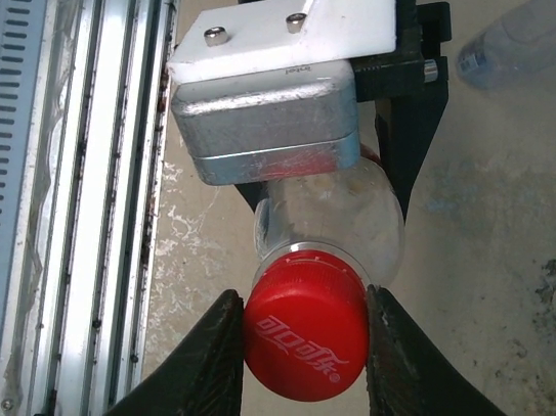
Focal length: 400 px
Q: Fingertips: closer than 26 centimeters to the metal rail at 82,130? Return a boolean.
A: false
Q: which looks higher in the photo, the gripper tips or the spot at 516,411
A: the gripper tips
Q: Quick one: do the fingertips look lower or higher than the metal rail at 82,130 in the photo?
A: lower
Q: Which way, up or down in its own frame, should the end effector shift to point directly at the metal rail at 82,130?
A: down
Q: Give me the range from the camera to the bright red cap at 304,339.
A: approximately 9.0 centimeters
